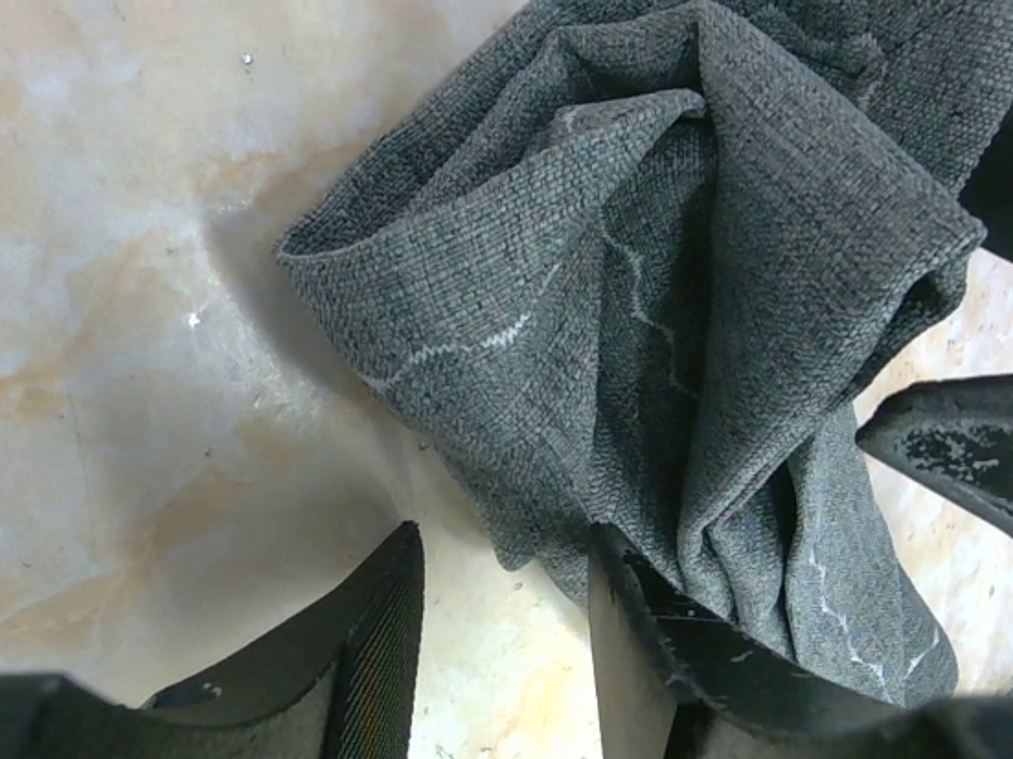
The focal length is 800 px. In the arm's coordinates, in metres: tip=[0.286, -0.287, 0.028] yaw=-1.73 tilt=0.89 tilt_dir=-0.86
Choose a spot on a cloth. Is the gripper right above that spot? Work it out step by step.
Cloth: at (626, 261)
Spot straight below the gripper: (505, 544)
Error right in the picture ≈ 0.013 m
Error up in the picture ≈ 0.052 m
Picture right, in the arm's axes = (cos(yaw), sin(yaw)) = (cos(-1.73), sin(-1.73)) = (-0.159, -0.987)
Picture up, in the arm's axes = (-sin(yaw), cos(yaw)) = (0.987, -0.159)
Move = error right × picture right + error up × picture up = 0.013 × (-0.159, -0.987) + 0.052 × (0.987, -0.159) = (0.049, -0.021) m
Goal = tip + move = (0.286, -0.287) + (0.049, -0.021) = (0.335, -0.308) m
Length of the move = √(0.049² + (-0.021)²) = 0.053 m
Lined up (within 0.02 m)? 0.053 ≥ 0.02, so no
